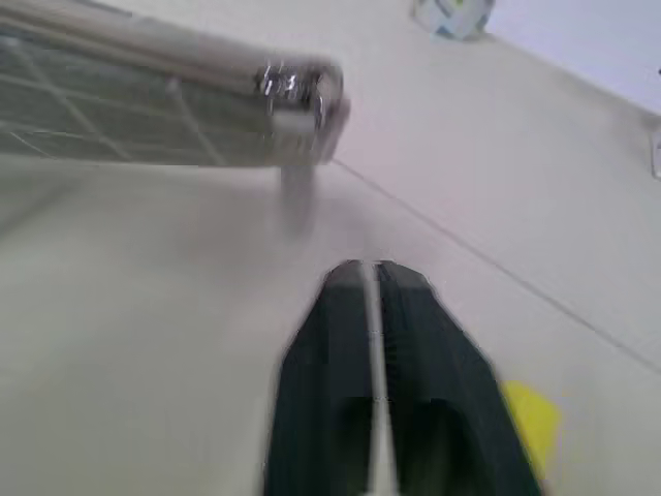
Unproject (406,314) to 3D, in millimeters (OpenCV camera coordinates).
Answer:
(14, 12, 72)

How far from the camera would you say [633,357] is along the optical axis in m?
0.22

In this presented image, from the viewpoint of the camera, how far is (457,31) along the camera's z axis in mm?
508

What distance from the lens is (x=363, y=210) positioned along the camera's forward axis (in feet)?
0.81

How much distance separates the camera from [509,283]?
0.772 feet

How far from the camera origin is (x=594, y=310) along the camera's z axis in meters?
0.23

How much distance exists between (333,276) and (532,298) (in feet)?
0.62

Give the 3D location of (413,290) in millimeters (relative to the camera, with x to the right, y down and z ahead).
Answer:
(17, 8, 78)

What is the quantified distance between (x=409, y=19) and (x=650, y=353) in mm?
453

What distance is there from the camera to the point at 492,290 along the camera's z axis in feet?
0.75

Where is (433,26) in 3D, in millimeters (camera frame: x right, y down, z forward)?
(133, -272, 495)

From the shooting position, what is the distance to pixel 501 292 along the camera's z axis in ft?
0.75

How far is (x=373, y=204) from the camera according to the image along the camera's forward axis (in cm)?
25.4

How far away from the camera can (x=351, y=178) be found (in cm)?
26.5
